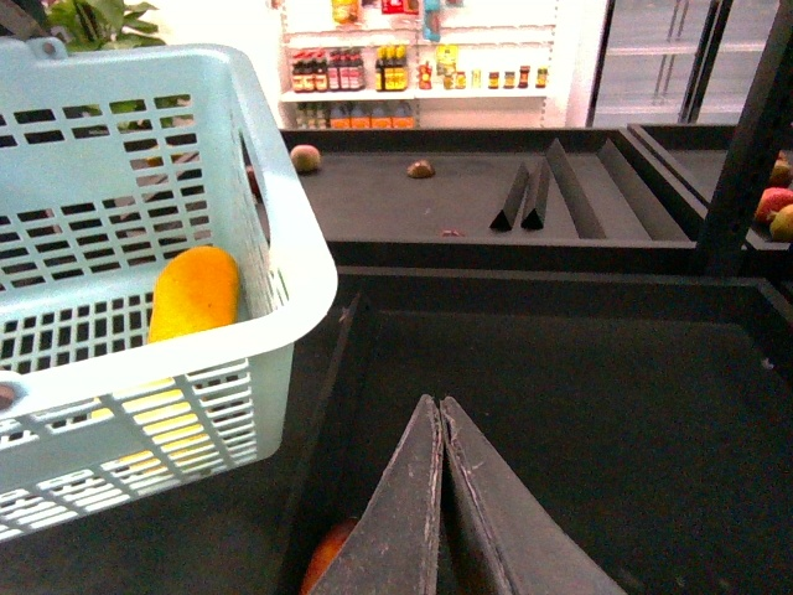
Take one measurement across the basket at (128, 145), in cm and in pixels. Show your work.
Actual size: about 30.0 cm
Edges: (168, 47), (168, 486)
Size in pixels = 486 - 47 = 439 px
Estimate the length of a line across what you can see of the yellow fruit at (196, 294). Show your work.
Actual size: about 6.3 cm
Edges: (154, 294), (238, 294)
Size in pixels = 238 - 154 = 84 px
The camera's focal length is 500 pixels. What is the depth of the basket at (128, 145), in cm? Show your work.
Depth = focal length * actual size / size in pixels = 500 * 30.0 / 439 = 34.2 cm
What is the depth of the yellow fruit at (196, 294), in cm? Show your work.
Depth = focal length * actual size / size in pixels = 500 * 6.3 / 84 = 37.5 cm
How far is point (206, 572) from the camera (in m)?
0.466
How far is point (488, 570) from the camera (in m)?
0.065
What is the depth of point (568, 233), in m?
1.014
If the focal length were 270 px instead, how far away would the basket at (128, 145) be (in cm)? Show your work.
Depth = focal length * actual size / size in pixels = 270 * 30.0 / 439 = 18.5 cm
